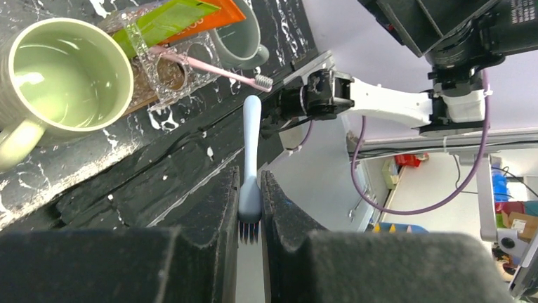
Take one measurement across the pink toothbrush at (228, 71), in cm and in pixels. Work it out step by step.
Real size ~ 13.2 cm
Opposite edges: (152, 46), (271, 86)
Apparent size = sqrt((271 - 152)**2 + (86 - 46)**2) = 126 px
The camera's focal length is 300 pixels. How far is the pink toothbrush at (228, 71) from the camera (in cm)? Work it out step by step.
Distance = focal length * real size / apparent size = 300 * 13.2 / 126 = 31.4 cm
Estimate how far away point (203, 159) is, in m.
0.477
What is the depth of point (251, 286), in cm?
53.5
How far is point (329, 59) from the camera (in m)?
0.837
